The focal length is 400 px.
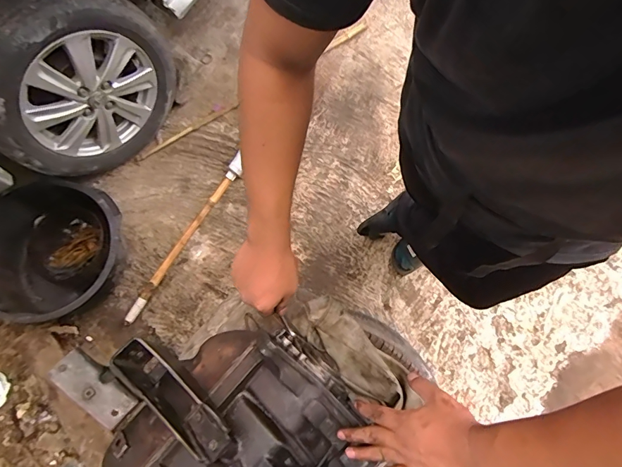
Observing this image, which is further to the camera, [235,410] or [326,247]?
[326,247]

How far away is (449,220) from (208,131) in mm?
1194

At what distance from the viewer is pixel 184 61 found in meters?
1.409

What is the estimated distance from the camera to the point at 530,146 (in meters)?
0.259

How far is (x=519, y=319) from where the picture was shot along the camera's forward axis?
3.924 ft

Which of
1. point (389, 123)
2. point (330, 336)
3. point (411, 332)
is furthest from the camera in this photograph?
point (389, 123)

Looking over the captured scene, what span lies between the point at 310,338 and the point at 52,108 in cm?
99.0

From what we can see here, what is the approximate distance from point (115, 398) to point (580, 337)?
122.0cm

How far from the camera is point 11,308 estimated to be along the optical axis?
4.059ft

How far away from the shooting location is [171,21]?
159.0cm

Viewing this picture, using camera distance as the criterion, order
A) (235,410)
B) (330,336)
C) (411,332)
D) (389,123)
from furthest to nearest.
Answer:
(389,123)
(411,332)
(330,336)
(235,410)

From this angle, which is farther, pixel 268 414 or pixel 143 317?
pixel 143 317

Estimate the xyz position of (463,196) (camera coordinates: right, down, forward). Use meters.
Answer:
(0.163, -0.040, 0.412)

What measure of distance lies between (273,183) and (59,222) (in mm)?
1174

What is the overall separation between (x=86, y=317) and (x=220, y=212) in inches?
21.33

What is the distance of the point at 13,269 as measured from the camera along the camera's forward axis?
1.357 meters

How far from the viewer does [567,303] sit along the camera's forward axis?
3.816ft

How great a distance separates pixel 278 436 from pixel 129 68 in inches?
45.76

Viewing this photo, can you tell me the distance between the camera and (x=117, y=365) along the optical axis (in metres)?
0.556

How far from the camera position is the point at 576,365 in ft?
3.657

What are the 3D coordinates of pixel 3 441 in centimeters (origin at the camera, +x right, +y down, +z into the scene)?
(-88.7, 60.4, 123.1)

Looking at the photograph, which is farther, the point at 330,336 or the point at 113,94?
the point at 113,94

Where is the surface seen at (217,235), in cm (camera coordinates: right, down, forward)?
(-31.9, 0.8, 140.6)
